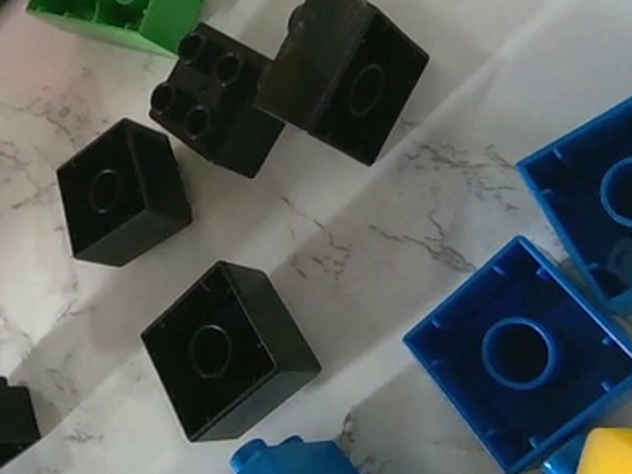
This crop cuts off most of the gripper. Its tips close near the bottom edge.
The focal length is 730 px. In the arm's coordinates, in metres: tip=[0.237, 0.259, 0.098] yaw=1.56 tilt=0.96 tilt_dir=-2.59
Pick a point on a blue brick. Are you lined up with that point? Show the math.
Blue brick: at (522, 353)
Spot straight below the gripper: (460, 450)
Gap right in the picture ≈ 0.020 m
Gap up in the picture ≈ 0.017 m
Picture right, in the arm's axes = (cos(yaw), sin(yaw)) = (cos(1.56), sin(1.56)) = (0.011, 1.000)
Picture up, in the arm's axes = (-sin(yaw), cos(yaw)) = (-1.000, 0.011)
Move = gap right × picture right + gap up × picture up = 0.020 × (0.011, 1.000) + 0.017 × (-1.000, 0.011) = (-0.017, 0.020) m
New position = tip + move = (0.237, 0.259) + (-0.017, 0.020) = (0.220, 0.279) m
Length of the move = √((-0.017)² + 0.020²) = 0.026 m
Lined up (within 0.02 m)? 0.026 ≥ 0.02, so no
